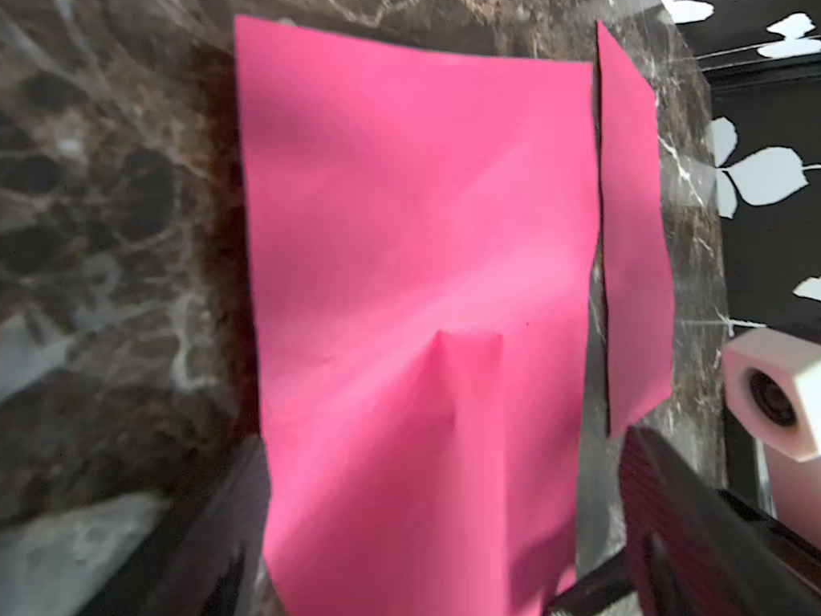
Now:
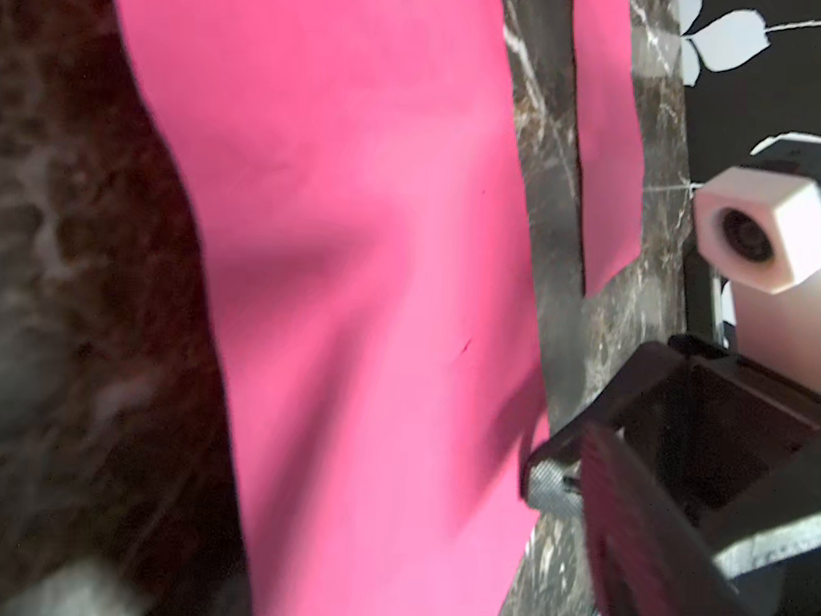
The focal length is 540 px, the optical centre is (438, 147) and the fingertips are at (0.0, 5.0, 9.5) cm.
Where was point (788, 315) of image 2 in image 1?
[818, 484]
